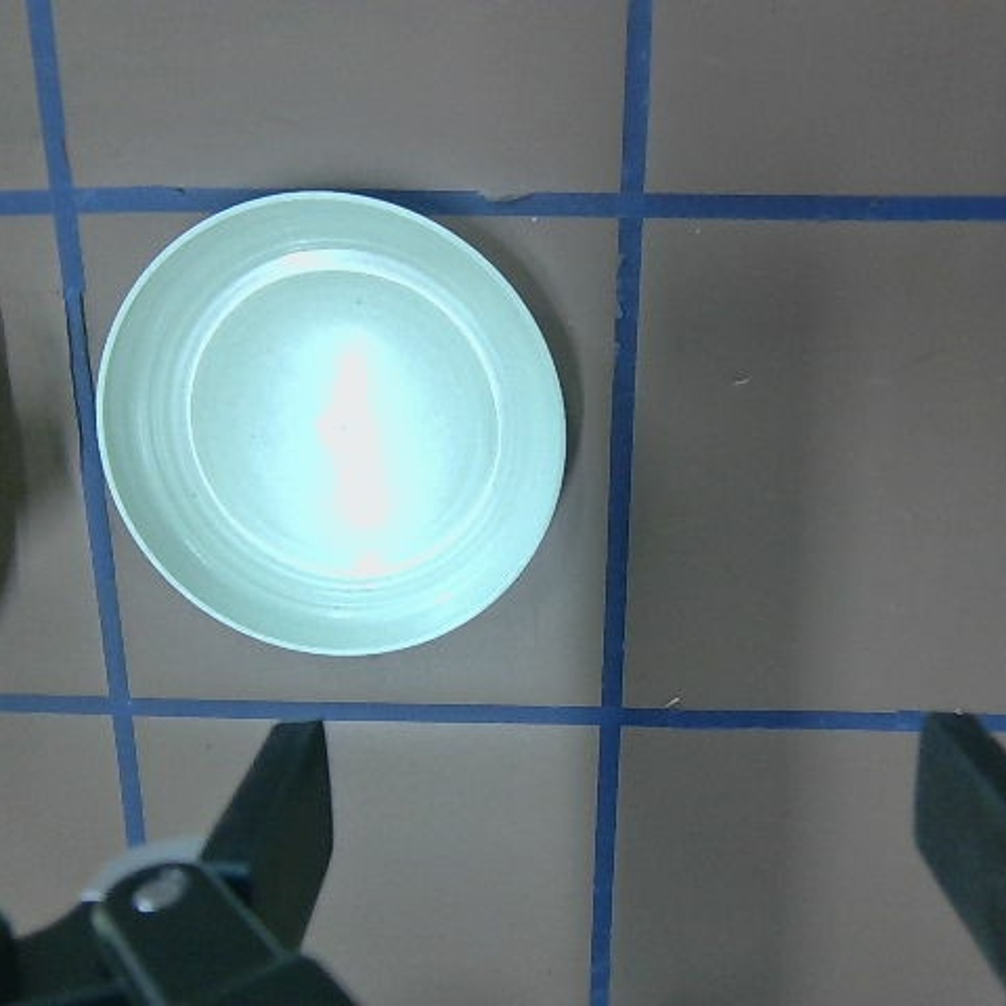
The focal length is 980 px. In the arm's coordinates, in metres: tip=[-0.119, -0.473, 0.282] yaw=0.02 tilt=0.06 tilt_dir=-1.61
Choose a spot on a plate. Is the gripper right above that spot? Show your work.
Plate: pixel (332, 424)
Going straight down, the gripper lands at: (593, 420)
Error right in the picture ≈ -0.114 m
Error up in the picture ≈ 0.001 m
Picture right, in the arm's axes = (cos(yaw), sin(yaw)) = (cos(0.02), sin(0.02)) = (1.000, 0.020)
Picture up, in the arm's axes = (-sin(yaw), cos(yaw)) = (-0.020, 1.000)
Move = error right * picture right + error up * picture up = -0.114 * (1.000, 0.020) + 0.001 * (-0.020, 1.000) = (-0.114, -0.001) m
Goal = tip + move = (-0.119, -0.473) + (-0.114, -0.001) = (-0.233, -0.474) m
Distance to move = sqrt((-0.114)^2 + (-0.001)^2) = 0.114 m
Lined up (within 0.02 m)? 0.114 >= 0.02, so no
